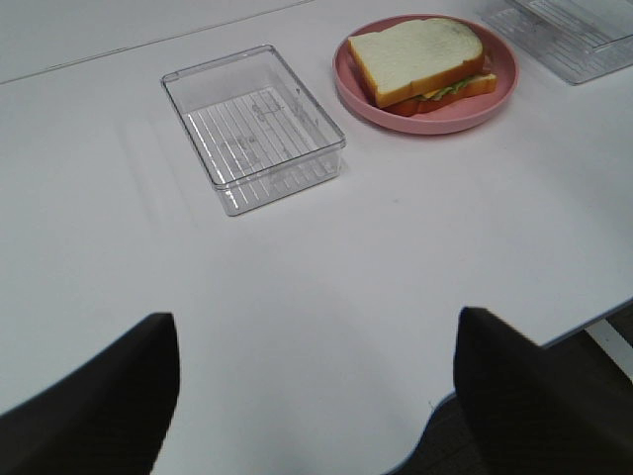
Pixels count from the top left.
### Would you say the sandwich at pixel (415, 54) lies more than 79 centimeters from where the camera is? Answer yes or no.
no

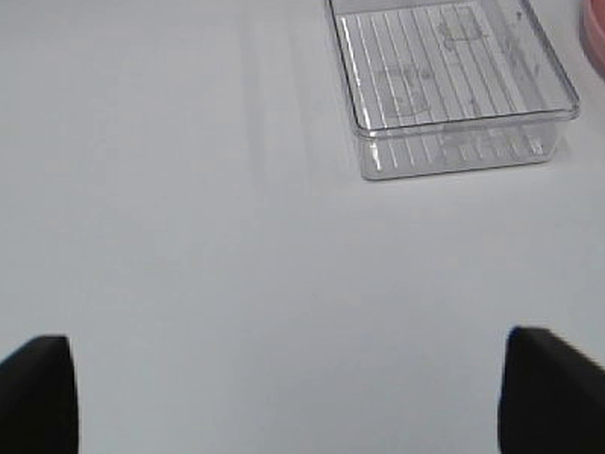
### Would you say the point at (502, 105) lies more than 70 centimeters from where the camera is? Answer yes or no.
no

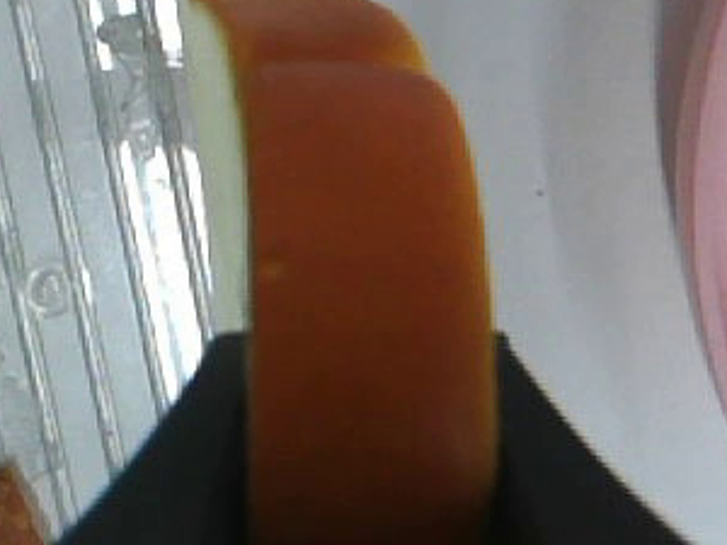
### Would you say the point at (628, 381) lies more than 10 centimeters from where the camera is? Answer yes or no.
yes

